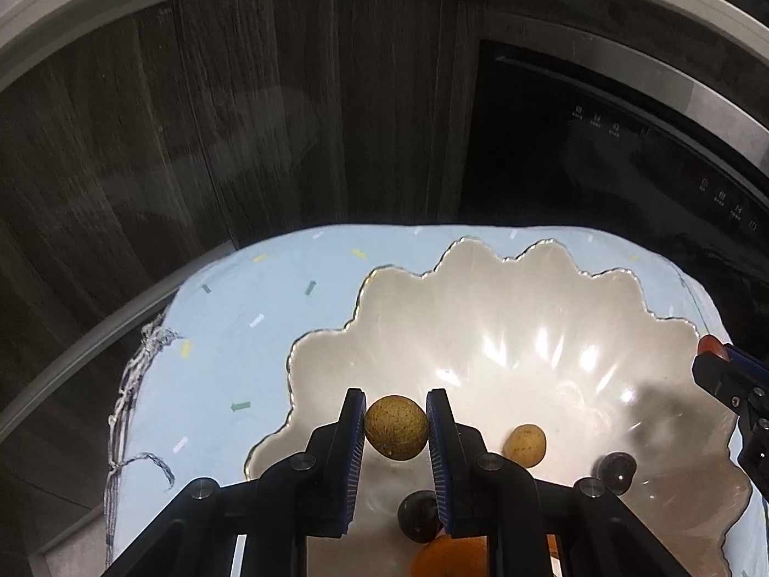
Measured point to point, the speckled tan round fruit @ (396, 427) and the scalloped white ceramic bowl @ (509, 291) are 14.6 cm apart.
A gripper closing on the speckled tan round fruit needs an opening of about 2.3 cm.
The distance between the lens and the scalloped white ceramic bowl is 21.6 cm.
